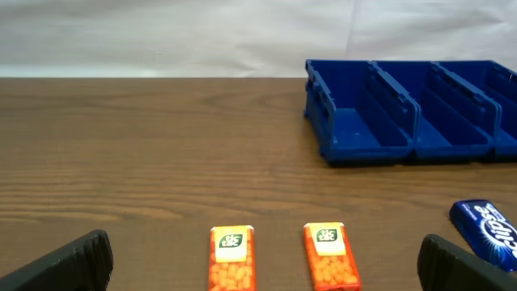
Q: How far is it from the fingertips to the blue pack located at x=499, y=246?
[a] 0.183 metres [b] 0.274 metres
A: b
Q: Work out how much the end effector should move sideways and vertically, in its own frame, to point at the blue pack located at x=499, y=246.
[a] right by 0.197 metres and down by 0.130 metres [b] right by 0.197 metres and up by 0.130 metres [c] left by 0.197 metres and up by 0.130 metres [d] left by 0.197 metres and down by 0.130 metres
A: a
